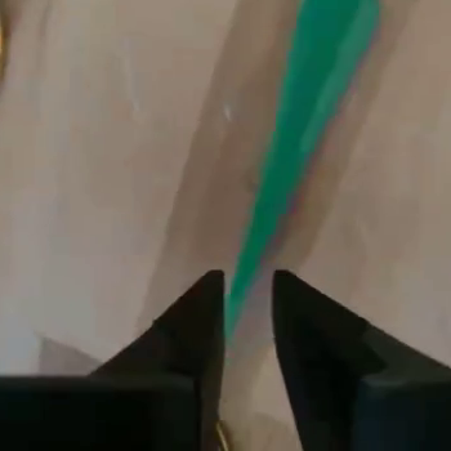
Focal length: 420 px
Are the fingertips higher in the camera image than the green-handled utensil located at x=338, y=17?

No.

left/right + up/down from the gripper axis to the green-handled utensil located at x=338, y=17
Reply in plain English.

The alignment correction needed for the green-handled utensil located at x=338, y=17 in gripper coordinates is 2.3 centimetres to the right and 6.7 centimetres up.

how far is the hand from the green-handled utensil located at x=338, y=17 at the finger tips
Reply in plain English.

From the fingertips, the distance to the green-handled utensil located at x=338, y=17 comes to 7.6 centimetres.

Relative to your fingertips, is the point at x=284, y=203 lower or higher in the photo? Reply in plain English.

In the photo, the point at x=284, y=203 appears higher than the fingertips.

